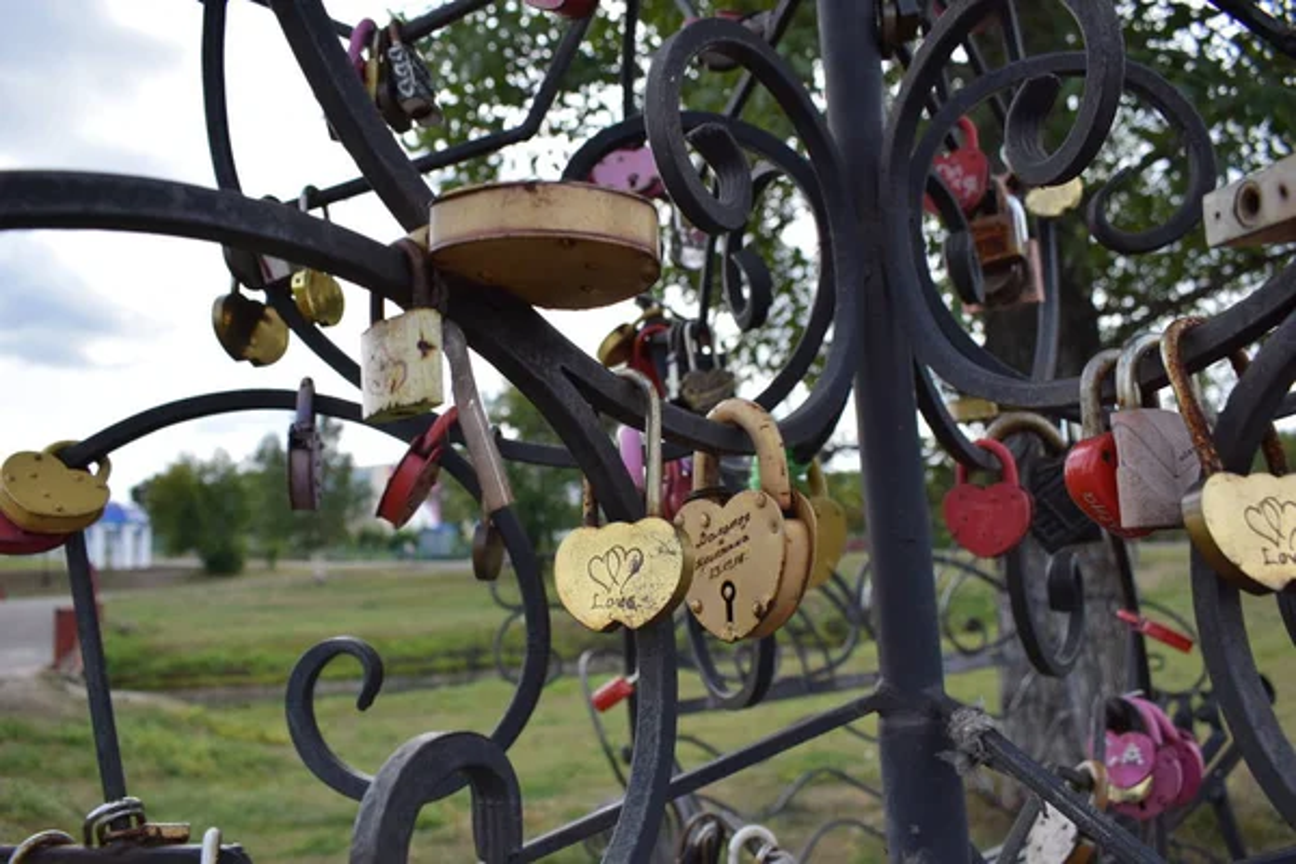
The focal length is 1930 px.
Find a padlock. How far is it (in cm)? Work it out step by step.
Pixel: (627, 551)
Edges: (610, 629), (655, 387)
Size in pixels = √((655 − 610)² + (629 − 387)²) = 246 px
Real size ≈ 8.6 cm
Depth = focal length × real size ÷ size in pixels = 1930 × 8.6 ÷ 246 = 67.5 cm
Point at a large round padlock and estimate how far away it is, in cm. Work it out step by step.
Pixel: (748, 536)
Edges: (744, 638), (748, 400)
Size in pixels = √((748 − 744)² + (638 − 400)²) = 238 px
Real size ≈ 8.8 cm
Depth = focal length × real size ÷ size in pixels = 1930 × 8.8 ÷ 238 = 71.4 cm
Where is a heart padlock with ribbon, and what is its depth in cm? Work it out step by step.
Pixel: (1096, 454)
Edges: (1094, 357), (1102, 528)
Size in pixels = √((1102 − 1094)² + (528 − 357)²) = 171 px
Real size ≈ 6.2 cm
Depth = focal length × real size ÷ size in pixels = 1930 × 6.2 ÷ 171 = 70.0 cm
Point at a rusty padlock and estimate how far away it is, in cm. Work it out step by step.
Pixel: (402, 351)
Edges: (389, 422), (420, 247)
Size in pixels = √((420 − 389)² + (422 − 247)²) = 178 px
Real size ≈ 5.9 cm
Depth = focal length × real size ÷ size in pixels = 1930 × 5.9 ÷ 178 = 64.0 cm
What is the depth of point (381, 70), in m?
0.926
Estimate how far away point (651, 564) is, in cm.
66.4
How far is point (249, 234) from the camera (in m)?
0.587
